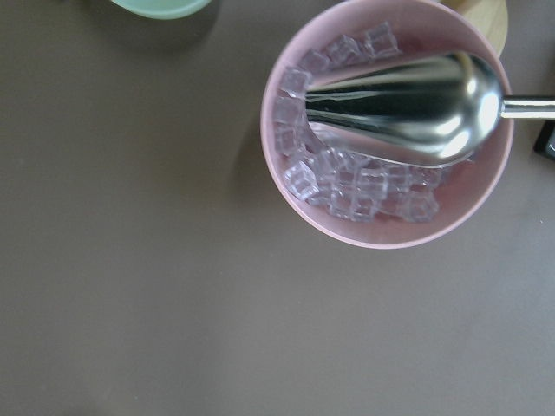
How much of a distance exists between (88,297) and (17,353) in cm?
9.3

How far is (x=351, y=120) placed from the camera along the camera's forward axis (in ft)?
1.03

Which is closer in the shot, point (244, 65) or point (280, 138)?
point (280, 138)

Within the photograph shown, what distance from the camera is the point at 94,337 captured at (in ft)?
1.34

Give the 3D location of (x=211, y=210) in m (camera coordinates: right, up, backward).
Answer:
(-0.068, -0.004, -0.407)

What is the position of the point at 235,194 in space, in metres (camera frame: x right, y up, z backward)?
(-0.044, 0.012, -0.408)

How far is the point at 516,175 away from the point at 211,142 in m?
0.32

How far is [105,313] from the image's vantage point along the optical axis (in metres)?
0.41

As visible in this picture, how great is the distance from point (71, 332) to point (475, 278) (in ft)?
1.39

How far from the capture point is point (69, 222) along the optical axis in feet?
1.31

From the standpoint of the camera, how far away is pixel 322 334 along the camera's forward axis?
1.383 feet

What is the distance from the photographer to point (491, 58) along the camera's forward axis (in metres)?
0.32

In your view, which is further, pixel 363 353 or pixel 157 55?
pixel 363 353

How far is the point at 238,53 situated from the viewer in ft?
1.31

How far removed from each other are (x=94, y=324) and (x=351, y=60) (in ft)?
1.17

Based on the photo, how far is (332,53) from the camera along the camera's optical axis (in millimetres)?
343

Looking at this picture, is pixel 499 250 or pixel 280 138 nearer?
pixel 280 138

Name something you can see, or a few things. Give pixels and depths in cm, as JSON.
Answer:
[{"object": "pink bowl", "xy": [444, 196], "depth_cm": 35.4}]
